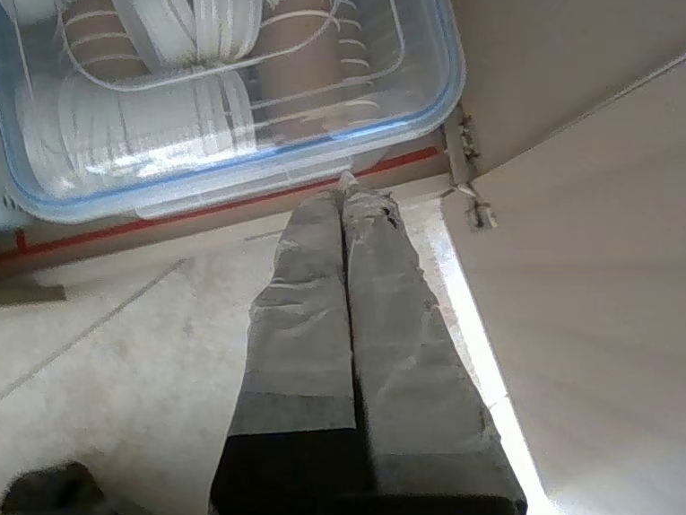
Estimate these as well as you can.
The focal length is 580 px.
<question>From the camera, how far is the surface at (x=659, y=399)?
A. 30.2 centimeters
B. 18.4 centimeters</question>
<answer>A</answer>
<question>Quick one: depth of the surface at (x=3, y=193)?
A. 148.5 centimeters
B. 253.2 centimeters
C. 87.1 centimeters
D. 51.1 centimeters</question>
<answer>D</answer>
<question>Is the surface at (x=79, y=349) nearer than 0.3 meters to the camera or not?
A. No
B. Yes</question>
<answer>A</answer>
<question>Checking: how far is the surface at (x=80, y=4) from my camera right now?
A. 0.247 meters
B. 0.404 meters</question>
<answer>B</answer>
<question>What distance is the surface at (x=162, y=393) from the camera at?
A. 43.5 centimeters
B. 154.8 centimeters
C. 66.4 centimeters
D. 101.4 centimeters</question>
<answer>C</answer>
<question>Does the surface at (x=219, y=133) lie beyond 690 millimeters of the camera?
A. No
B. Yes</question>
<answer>A</answer>
